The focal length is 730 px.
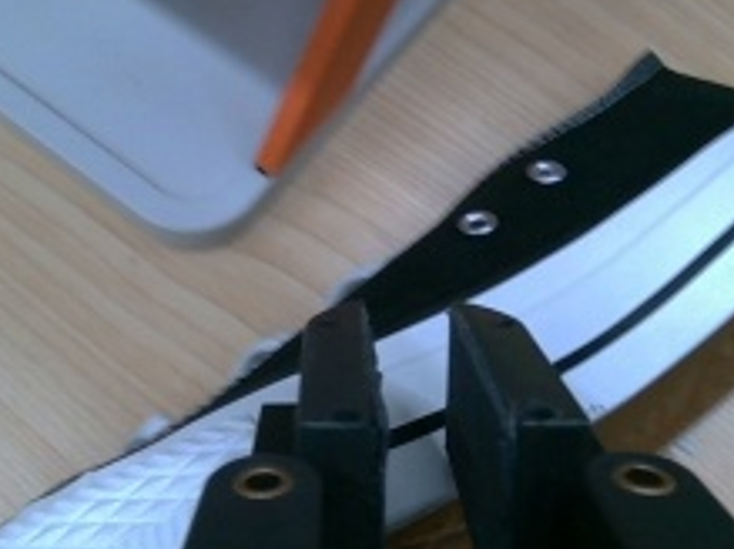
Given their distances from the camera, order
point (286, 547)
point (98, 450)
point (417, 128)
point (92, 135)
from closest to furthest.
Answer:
point (286, 547), point (98, 450), point (92, 135), point (417, 128)

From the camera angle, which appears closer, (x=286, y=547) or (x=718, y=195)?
(x=286, y=547)

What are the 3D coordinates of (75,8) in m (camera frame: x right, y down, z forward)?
(-0.088, -0.080, 0.221)

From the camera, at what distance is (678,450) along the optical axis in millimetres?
204

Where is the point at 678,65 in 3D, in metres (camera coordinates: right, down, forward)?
(0.104, -0.070, 0.249)

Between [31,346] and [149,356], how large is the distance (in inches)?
1.23

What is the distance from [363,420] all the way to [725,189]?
128mm

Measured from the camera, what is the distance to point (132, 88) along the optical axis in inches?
8.40

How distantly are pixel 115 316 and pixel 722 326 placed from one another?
14.9cm

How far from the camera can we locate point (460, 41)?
0.792 ft

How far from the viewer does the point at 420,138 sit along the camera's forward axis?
0.228 m

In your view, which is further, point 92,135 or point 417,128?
point 417,128

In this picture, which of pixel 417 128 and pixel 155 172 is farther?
pixel 417 128

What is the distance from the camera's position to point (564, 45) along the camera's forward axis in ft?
0.809

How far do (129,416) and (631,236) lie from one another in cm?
13.2

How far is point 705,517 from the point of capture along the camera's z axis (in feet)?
0.207

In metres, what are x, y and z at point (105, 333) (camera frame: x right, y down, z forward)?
(-0.071, 0.016, 0.196)

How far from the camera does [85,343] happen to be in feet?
0.637

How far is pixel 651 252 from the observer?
0.525 feet

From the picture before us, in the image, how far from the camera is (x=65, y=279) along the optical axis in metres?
0.199

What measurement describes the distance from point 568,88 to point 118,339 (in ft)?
0.525

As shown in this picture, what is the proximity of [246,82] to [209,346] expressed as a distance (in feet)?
0.263

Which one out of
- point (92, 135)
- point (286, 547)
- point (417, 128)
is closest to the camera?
point (286, 547)
